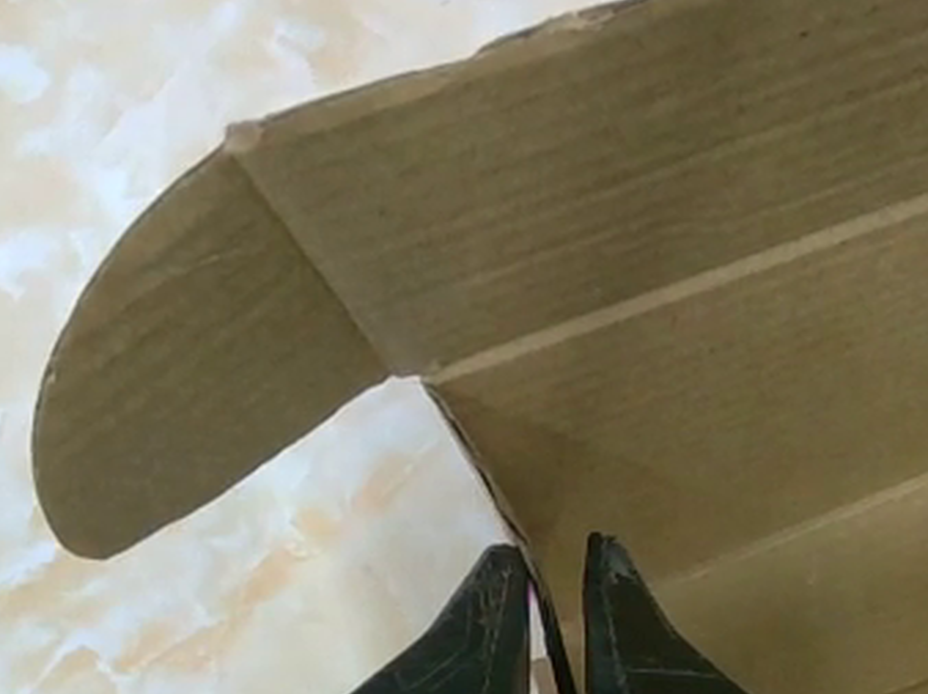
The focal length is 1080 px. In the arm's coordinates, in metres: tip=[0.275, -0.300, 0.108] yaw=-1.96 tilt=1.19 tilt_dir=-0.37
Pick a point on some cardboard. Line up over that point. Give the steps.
Cardboard: at (918, 267)
Spot straight below the gripper: (586, 652)
Gap right in the picture ≈ 0.048 m
Gap up in the picture ≈ 0.036 m
Picture right, in the arm's axes = (cos(yaw), sin(yaw)) = (cos(-1.96), sin(-1.96)) = (-0.379, -0.925)
Picture up, in the arm's axes = (-sin(yaw), cos(yaw)) = (0.925, -0.379)
Move = gap right · picture right + gap up · picture up = 0.048 · (-0.379, -0.925) + 0.036 · (0.925, -0.379) = (0.015, -0.058) m
Goal = tip + move = (0.275, -0.300) + (0.015, -0.058) = (0.290, -0.358) m
Distance to move = √(0.015² + (-0.058)²) = 0.060 m
Already lined up (within 0.02 m)? 0.060 ≥ 0.02, so no
